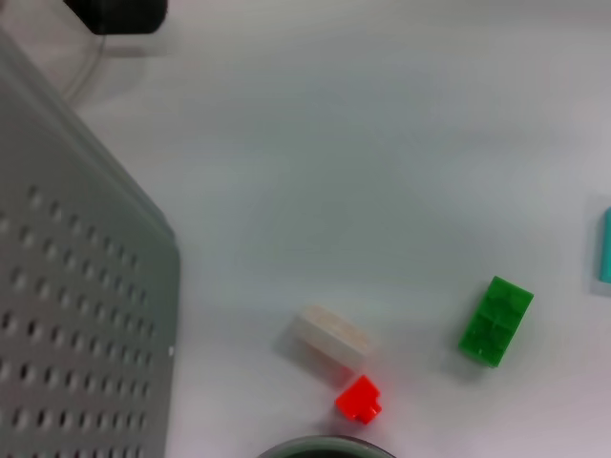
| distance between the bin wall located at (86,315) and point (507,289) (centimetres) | 15.2 |
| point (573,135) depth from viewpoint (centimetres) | 25.3 |
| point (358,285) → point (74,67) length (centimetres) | 18.6 |
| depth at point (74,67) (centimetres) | 30.2 |
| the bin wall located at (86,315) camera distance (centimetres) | 16.7 |
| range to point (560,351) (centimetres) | 22.6 |
